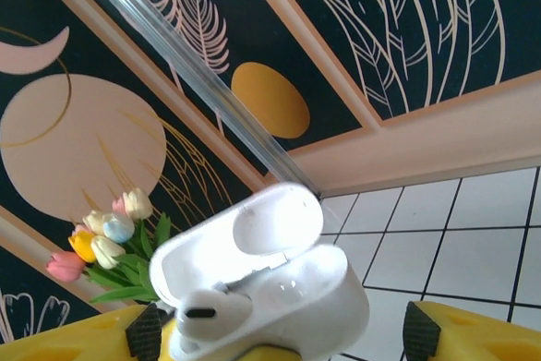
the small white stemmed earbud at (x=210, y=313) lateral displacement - Left by 1.9 cm
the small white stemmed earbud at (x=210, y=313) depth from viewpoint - 10.0 cm
